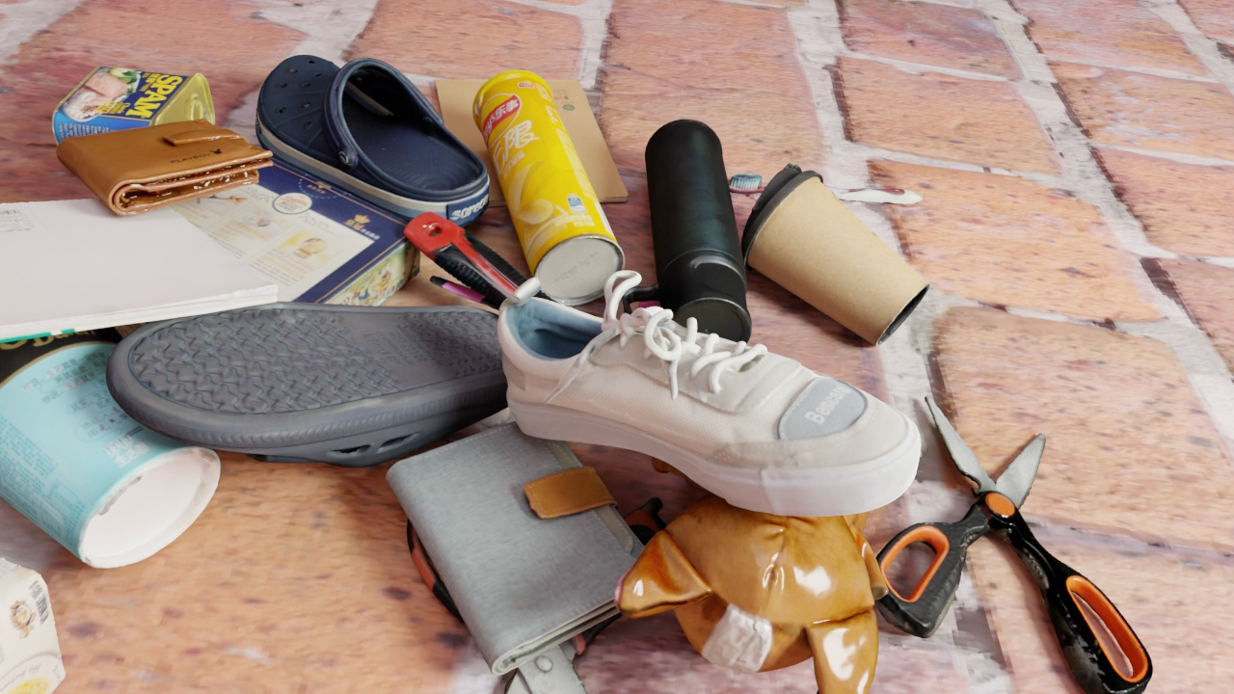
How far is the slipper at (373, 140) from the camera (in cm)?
71.5
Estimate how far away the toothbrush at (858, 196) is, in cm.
81.4
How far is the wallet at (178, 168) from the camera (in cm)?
60.6
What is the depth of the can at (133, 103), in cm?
71.3
